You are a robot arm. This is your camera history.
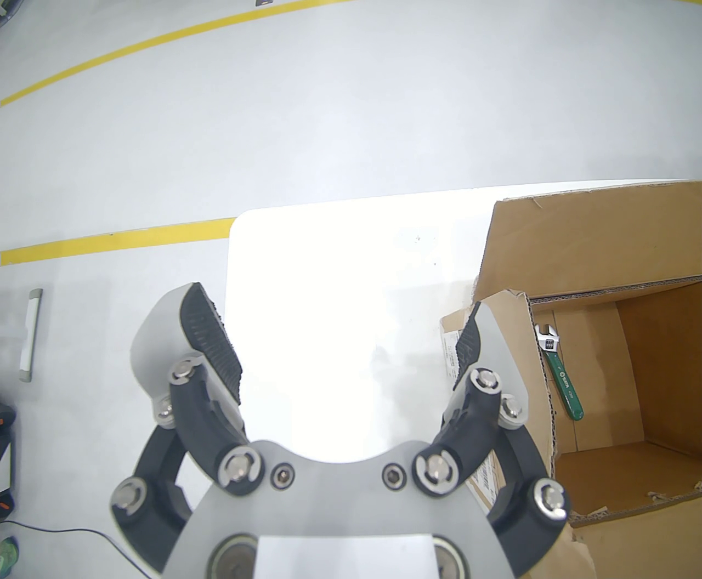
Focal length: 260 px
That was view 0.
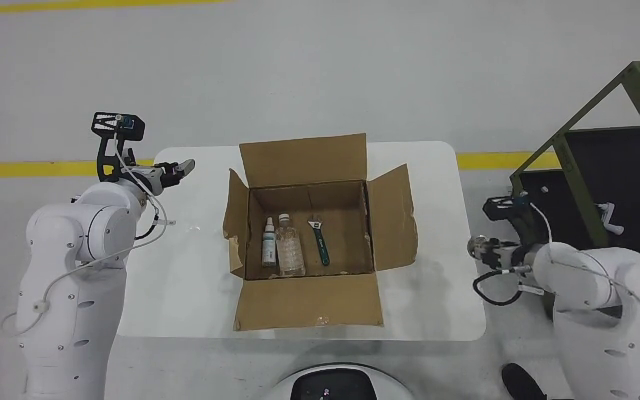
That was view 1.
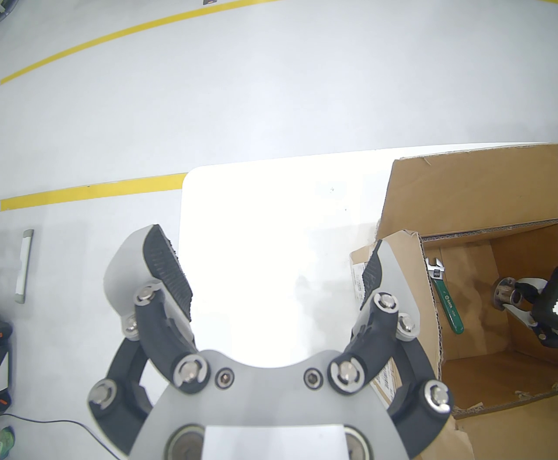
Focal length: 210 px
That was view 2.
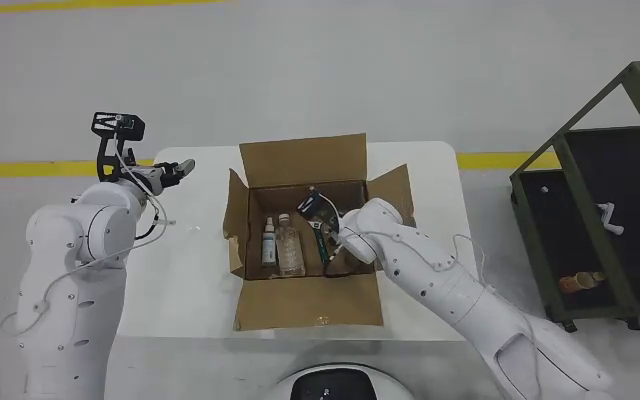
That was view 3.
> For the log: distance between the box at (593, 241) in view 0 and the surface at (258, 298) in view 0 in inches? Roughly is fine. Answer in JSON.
{"value_in": 19}
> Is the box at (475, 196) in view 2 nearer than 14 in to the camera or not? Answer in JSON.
{"value": true}
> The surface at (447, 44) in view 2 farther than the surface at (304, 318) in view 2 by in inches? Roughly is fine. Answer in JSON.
{"value_in": 32}
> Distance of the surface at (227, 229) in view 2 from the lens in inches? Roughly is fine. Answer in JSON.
{"value_in": 19}
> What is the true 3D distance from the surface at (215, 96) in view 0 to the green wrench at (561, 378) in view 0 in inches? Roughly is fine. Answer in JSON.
{"value_in": 76}
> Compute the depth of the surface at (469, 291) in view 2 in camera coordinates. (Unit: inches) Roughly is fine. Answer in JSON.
{"value_in": 15}
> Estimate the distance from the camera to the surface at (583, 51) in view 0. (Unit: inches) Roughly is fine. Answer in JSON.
{"value_in": 48}
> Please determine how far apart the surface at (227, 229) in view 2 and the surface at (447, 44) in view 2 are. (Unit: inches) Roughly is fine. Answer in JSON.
{"value_in": 77}
